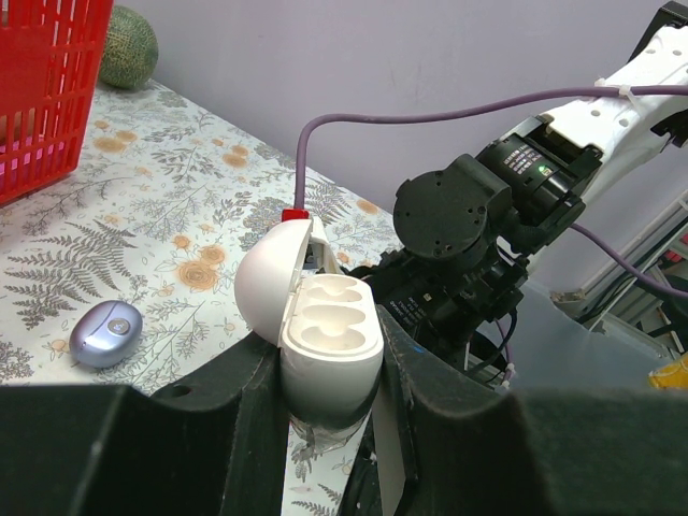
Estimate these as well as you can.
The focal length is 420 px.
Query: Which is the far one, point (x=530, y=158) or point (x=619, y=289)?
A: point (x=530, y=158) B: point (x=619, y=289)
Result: B
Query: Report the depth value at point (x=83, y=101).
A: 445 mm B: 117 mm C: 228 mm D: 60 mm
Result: A
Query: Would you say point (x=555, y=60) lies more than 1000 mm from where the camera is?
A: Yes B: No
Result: B
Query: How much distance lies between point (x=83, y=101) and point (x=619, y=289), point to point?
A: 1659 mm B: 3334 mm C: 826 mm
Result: C
